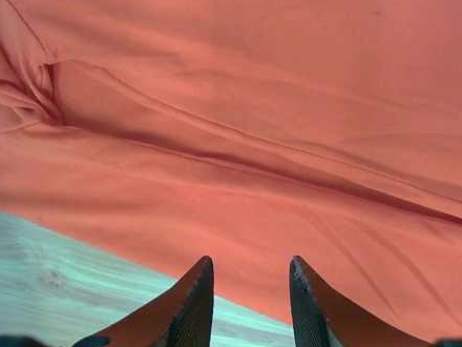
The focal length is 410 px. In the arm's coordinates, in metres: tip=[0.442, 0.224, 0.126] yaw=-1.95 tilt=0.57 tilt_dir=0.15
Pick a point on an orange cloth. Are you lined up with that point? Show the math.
Orange cloth: at (253, 114)
Where the gripper would land: (307, 185)
Error right in the image ≈ -0.033 m
Error up in the image ≈ 0.040 m
Image right, in the arm's axes = (cos(yaw), sin(yaw)) = (cos(-1.95), sin(-1.95)) = (-0.370, -0.929)
Image up, in the arm's axes = (-sin(yaw), cos(yaw)) = (0.929, -0.370)
Move = error right × image right + error up × image up = -0.033 × (-0.370, -0.929) + 0.040 × (0.929, -0.370) = (0.049, 0.016) m
New position = tip + move = (0.442, 0.224) + (0.049, 0.016) = (0.491, 0.240) m
Distance to move = √(0.049² + 0.016²) = 0.052 m
Lined up (within 0.02 m)? 0.052 ≥ 0.02, so no
